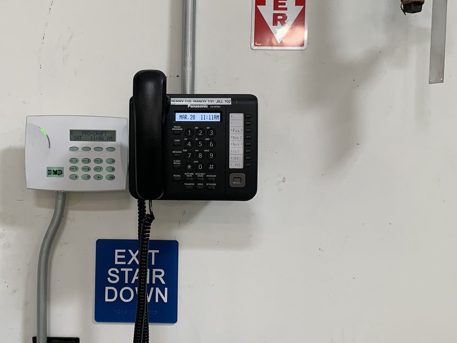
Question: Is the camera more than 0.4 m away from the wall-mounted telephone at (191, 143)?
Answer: yep

